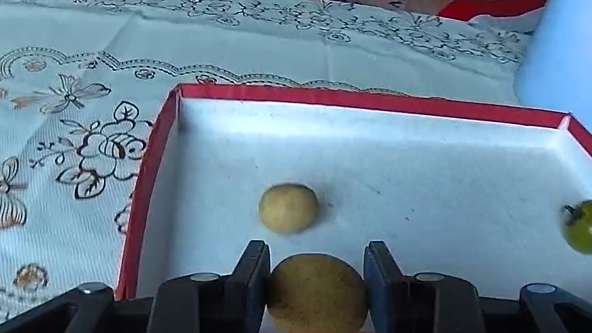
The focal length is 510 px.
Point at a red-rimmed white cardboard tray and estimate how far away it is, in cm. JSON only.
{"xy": [148, 179], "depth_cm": 25.2}
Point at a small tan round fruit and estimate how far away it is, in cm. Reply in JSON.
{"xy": [288, 208], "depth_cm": 26.1}
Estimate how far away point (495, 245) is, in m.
0.290
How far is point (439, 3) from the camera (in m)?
1.119
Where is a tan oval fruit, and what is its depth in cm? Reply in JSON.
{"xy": [318, 298], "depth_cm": 13.4}
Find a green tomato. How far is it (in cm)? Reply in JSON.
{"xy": [589, 227], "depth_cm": 27.9}
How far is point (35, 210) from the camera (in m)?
0.249
